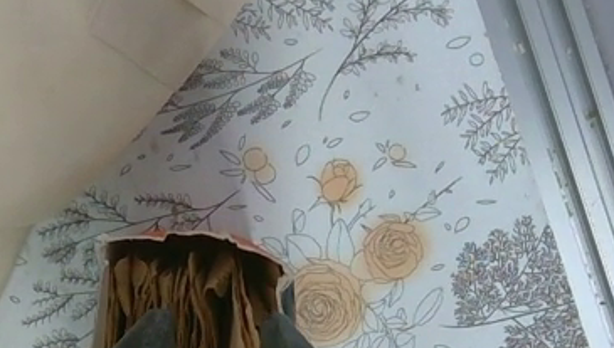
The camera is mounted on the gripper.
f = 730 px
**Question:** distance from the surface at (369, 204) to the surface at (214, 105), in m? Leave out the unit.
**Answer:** 0.08

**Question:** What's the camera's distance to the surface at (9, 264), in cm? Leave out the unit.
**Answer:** 29

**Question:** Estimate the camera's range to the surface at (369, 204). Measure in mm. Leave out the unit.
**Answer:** 332

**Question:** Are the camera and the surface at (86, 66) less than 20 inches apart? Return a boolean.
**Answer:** True

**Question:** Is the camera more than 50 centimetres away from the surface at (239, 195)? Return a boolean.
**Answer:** False

